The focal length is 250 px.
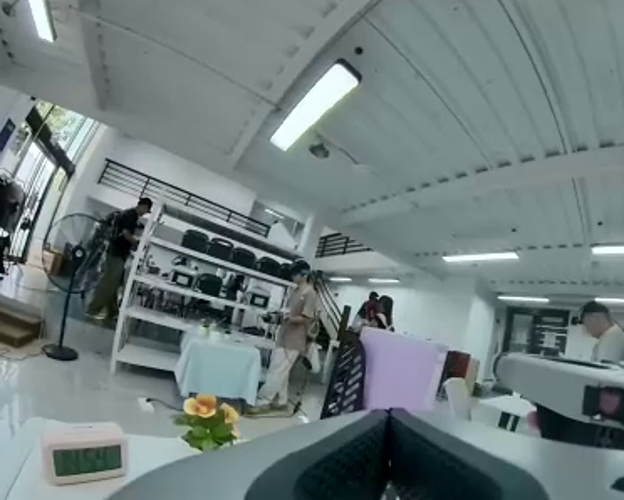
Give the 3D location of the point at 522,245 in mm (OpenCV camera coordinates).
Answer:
(3206, -175, 3053)

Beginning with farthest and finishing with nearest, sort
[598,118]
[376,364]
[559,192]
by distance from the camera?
1. [559,192]
2. [598,118]
3. [376,364]

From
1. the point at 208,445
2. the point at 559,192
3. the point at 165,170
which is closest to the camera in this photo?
the point at 208,445

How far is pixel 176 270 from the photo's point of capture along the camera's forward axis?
286.8cm

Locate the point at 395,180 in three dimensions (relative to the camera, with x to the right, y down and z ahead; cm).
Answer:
(96.5, -86.9, 294.0)

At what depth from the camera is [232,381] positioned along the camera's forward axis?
84.64 inches

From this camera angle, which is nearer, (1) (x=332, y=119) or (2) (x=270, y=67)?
(2) (x=270, y=67)

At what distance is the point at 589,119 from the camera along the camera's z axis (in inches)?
42.16

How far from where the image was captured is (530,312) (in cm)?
384.7

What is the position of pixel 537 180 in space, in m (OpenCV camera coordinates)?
(1.932, -0.718, 1.667)

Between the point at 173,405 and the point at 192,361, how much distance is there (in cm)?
51.6

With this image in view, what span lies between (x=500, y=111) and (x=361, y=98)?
1127 mm

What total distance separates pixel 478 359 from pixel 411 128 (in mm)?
4609

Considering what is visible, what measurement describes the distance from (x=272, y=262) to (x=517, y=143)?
298.2 cm

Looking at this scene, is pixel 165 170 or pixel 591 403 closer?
pixel 591 403

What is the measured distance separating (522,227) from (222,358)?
12.735ft

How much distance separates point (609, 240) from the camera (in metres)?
1.88

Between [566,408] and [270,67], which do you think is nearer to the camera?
[566,408]

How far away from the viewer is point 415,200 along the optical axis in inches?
115.07

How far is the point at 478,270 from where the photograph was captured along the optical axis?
421.7cm

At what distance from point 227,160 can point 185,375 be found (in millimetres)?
2746

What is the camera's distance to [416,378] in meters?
0.37

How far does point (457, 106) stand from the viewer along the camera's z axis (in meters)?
1.67
